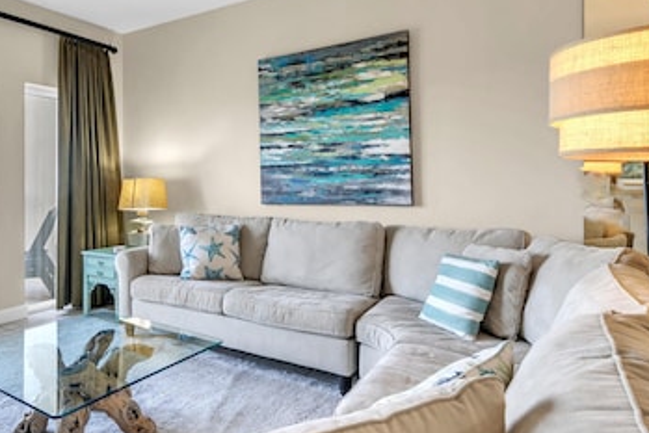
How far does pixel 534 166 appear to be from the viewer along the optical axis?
9.92ft

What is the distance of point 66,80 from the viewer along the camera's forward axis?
3.63 metres

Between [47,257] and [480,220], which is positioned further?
[47,257]

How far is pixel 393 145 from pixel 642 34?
198cm

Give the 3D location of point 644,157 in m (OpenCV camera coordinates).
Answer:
(0.84, -0.17, 1.49)

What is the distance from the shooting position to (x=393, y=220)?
3.39 metres

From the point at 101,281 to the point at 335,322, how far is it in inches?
84.9

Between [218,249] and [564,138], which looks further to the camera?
[218,249]

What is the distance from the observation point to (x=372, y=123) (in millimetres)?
3332

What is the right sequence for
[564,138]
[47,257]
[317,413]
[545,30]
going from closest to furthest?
[564,138]
[317,413]
[545,30]
[47,257]

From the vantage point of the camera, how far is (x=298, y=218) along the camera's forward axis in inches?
143

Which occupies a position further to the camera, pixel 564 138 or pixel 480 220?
pixel 480 220

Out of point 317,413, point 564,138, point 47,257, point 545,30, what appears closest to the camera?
point 564,138

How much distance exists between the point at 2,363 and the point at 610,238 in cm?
309

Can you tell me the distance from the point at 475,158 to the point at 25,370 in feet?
8.97

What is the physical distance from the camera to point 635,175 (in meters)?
2.82

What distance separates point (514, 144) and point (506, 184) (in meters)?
0.24

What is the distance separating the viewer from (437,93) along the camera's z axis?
3.20 metres

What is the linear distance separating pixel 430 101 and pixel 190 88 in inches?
79.0

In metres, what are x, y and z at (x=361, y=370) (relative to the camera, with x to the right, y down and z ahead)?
(0.16, 0.81, 2.61)

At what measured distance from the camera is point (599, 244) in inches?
114

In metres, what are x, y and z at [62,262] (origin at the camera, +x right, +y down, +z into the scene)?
(-2.28, 0.41, 3.70)

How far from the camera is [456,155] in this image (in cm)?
320
